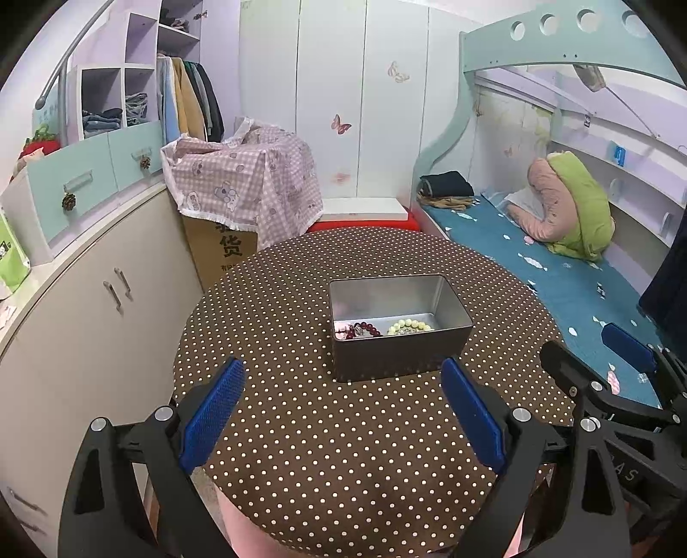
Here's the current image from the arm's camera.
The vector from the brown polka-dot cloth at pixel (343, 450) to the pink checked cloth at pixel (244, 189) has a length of 93.6 cm.
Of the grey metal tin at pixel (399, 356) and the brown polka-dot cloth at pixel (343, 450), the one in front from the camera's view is the brown polka-dot cloth.
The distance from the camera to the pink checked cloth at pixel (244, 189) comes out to 89.7 cm.
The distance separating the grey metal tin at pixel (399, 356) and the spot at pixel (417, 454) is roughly 10.1 cm.
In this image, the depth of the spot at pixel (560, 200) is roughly 102.8 cm.
